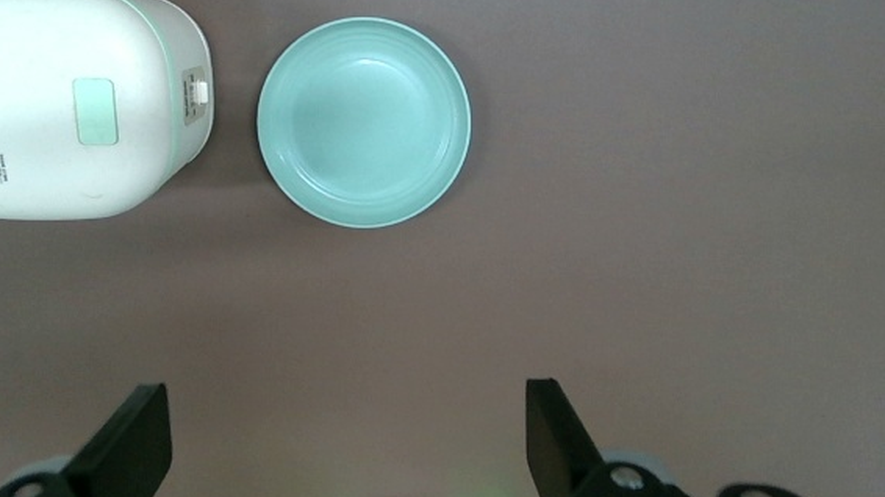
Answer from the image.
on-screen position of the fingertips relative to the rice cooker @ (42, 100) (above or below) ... below
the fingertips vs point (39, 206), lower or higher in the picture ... lower
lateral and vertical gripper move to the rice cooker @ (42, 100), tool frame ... 218 mm to the left, 67 mm up
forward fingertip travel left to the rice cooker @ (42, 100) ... 244 mm
